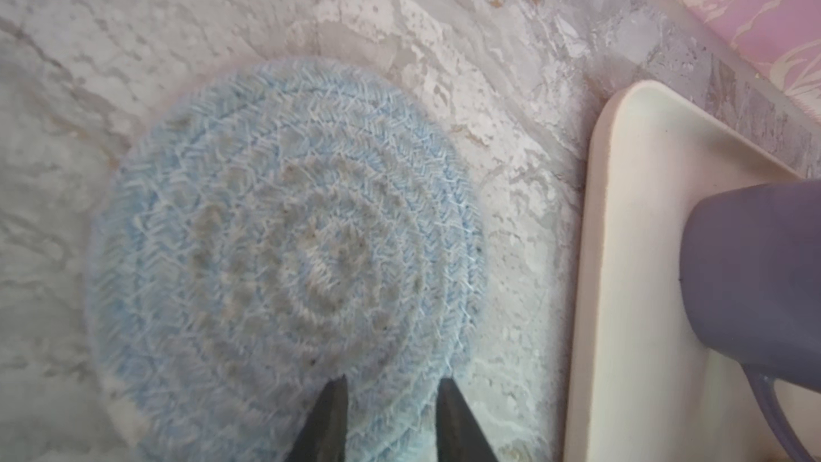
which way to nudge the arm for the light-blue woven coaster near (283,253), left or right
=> left
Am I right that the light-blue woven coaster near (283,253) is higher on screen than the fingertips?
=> yes
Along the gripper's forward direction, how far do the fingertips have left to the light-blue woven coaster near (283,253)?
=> 0.016 m
